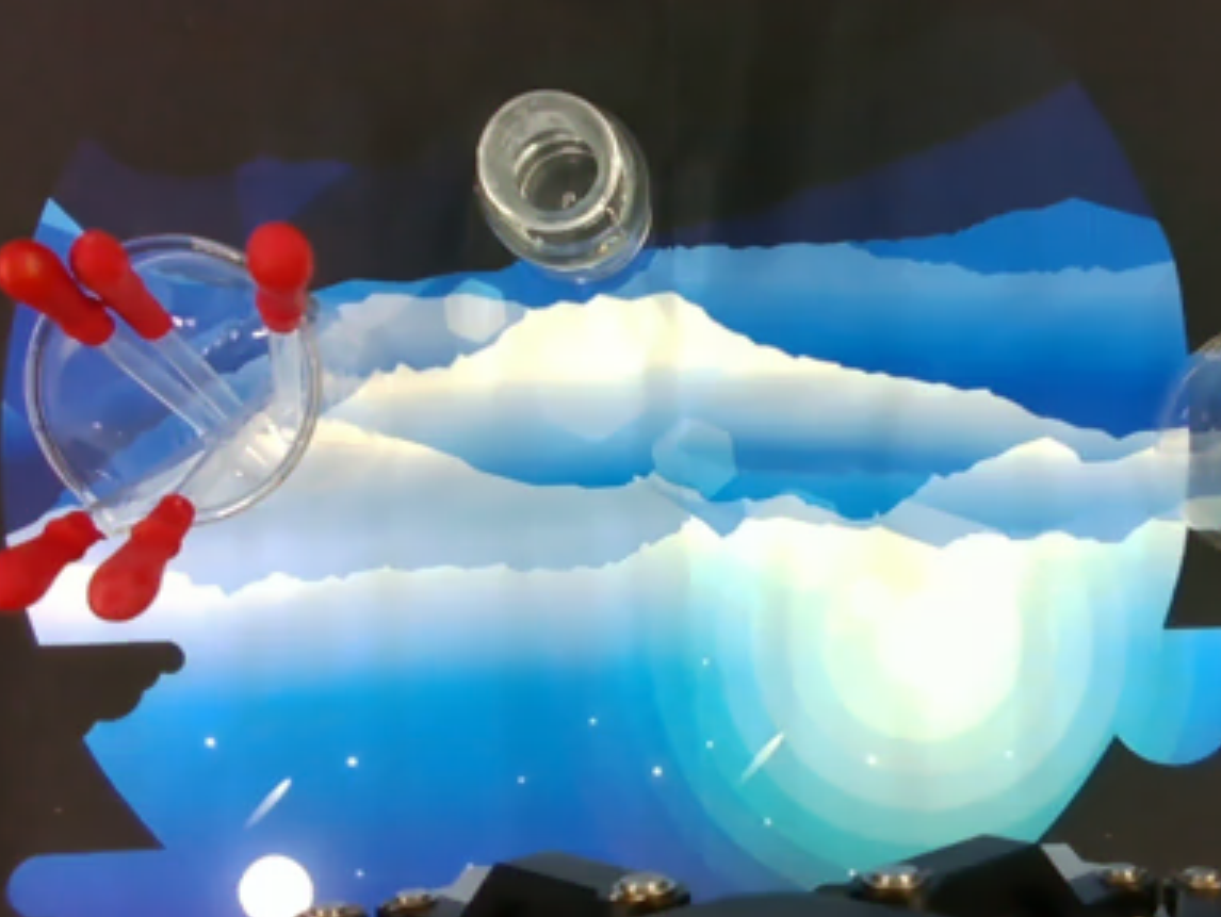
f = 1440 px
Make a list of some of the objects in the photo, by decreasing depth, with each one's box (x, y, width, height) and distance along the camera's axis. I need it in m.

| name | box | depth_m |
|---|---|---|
| clear glass beaker | [476, 89, 176, 192] | 0.385 |
| red-bulb glass dropper | [70, 230, 103, 112] | 0.344 |
| red-bulb glass dropper | [86, 495, 109, 128] | 0.323 |
| red-bulb glass dropper | [246, 224, 67, 108] | 0.314 |

